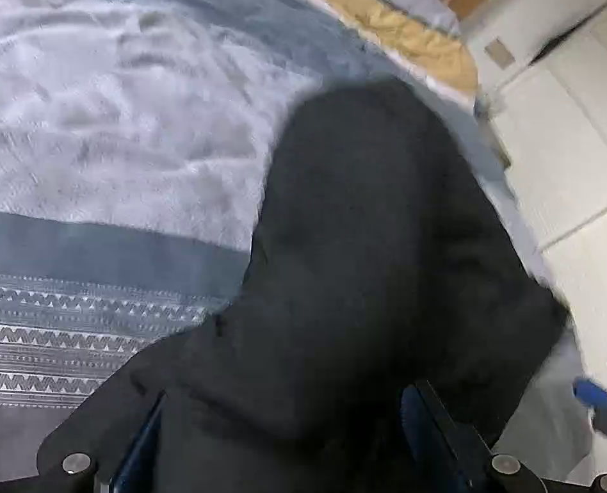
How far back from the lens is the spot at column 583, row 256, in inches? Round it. 47 in
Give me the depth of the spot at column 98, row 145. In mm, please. 247 mm
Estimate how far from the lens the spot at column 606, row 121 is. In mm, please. 1154 mm
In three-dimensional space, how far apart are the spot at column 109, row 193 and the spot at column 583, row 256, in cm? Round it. 150 cm
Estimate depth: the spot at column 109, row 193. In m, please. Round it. 0.24 m
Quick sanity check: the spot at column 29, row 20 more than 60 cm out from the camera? no
